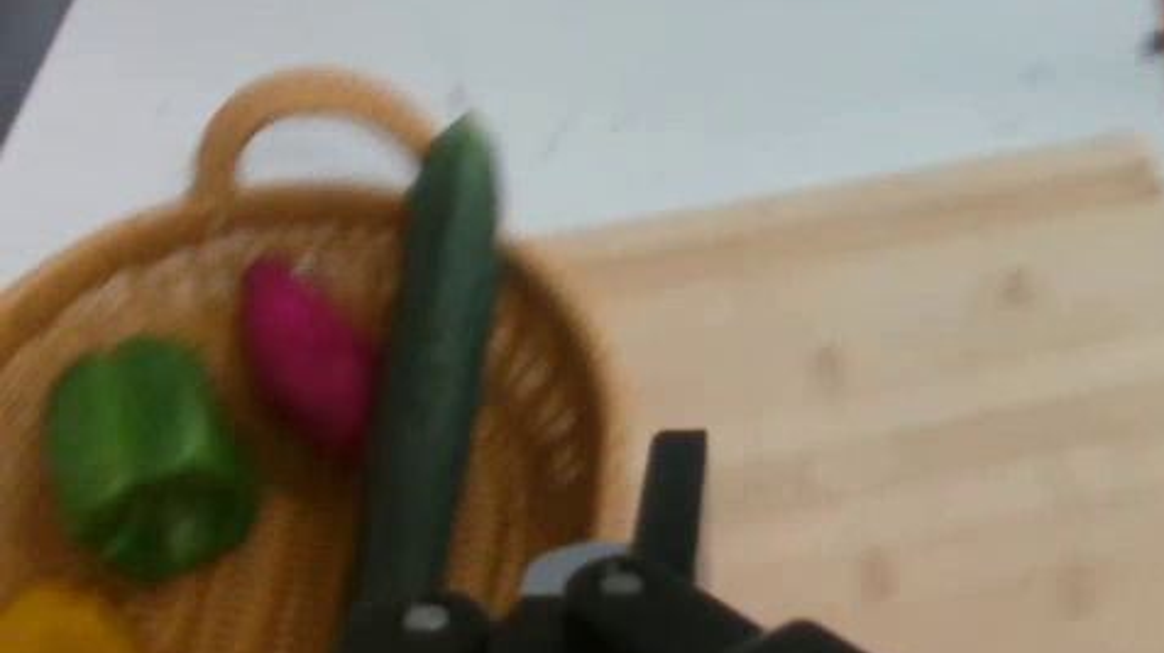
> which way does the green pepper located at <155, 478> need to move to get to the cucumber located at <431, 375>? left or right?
right
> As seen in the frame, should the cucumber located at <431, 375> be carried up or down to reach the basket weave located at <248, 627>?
down
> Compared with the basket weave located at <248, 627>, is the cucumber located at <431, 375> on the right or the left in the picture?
right
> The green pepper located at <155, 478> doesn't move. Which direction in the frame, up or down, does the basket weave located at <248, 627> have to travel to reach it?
up
